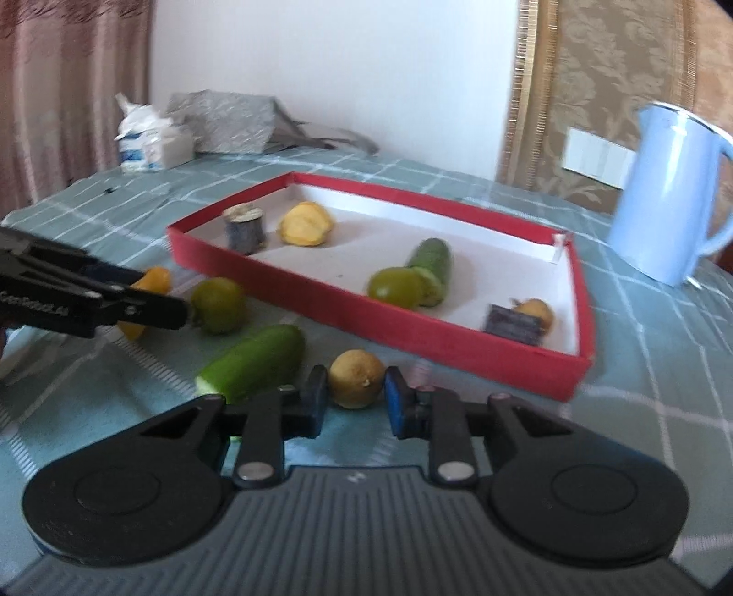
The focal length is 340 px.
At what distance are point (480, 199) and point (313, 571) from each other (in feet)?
1.649

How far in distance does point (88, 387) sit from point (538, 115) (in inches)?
29.98

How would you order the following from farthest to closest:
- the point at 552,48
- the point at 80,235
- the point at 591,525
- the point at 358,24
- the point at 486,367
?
1. the point at 358,24
2. the point at 552,48
3. the point at 80,235
4. the point at 486,367
5. the point at 591,525

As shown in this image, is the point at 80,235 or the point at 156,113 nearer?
the point at 80,235

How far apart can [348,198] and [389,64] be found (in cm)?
55.0

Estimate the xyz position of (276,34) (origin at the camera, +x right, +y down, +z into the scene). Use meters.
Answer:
(-0.220, -0.715, 0.737)

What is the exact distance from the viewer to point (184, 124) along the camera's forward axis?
54.4cm

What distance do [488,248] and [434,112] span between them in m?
0.547

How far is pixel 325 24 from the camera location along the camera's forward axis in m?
0.683

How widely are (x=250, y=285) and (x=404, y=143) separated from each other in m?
0.680

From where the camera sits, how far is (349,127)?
2.648ft

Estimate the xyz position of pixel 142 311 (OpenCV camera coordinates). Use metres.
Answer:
(-0.107, 0.010, 0.148)

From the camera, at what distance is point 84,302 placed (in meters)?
0.109

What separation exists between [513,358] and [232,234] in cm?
22.8

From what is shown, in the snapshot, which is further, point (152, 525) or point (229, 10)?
point (229, 10)

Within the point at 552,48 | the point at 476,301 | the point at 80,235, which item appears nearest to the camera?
the point at 476,301

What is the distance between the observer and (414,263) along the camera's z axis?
0.229 meters

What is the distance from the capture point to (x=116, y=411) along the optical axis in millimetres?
140

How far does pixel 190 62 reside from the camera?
2.852ft

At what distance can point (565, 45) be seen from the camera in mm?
442

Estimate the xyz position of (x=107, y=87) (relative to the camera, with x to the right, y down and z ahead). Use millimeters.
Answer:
(-860, -706, 790)

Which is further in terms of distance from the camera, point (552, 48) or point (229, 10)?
point (229, 10)

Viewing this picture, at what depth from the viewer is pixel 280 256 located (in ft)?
0.914
